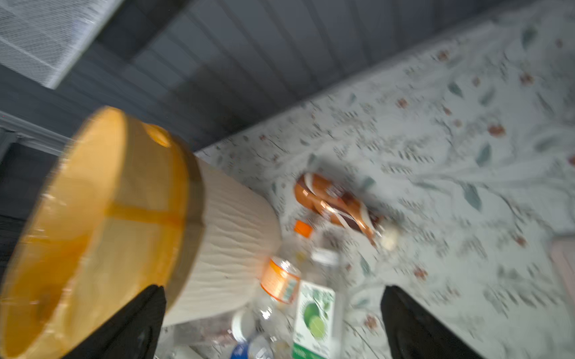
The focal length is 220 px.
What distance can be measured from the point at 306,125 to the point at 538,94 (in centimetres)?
33.3

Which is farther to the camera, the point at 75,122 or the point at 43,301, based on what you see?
the point at 75,122

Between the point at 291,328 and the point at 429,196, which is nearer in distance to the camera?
the point at 429,196

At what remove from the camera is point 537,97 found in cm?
30.0

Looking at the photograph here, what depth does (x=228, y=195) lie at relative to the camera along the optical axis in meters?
0.33

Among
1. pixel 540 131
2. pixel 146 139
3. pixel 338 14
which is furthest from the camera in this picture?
pixel 338 14

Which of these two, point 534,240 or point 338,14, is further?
point 338,14

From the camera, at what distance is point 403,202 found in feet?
1.13

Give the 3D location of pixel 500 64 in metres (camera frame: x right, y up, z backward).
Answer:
(0.300, 0.153, -0.331)

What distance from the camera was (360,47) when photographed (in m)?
0.43

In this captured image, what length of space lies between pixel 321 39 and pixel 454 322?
0.44 metres

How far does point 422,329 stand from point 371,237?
26.1 centimetres

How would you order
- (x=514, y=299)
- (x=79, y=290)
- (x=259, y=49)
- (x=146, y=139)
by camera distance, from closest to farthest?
1. (x=79, y=290)
2. (x=146, y=139)
3. (x=514, y=299)
4. (x=259, y=49)

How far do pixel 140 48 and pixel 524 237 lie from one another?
2.057ft

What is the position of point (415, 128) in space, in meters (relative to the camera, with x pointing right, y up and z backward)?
(0.201, 0.077, -0.365)

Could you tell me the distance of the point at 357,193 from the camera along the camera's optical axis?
0.38m

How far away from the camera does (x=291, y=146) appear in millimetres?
490

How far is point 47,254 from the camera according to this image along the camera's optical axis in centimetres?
30.2

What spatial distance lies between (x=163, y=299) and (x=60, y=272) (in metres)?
0.35

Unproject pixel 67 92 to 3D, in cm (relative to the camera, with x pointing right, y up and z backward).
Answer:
(-50.4, 18.8, -47.6)

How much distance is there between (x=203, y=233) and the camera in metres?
0.26

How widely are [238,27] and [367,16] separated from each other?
0.719ft

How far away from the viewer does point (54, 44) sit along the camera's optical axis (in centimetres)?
25.1
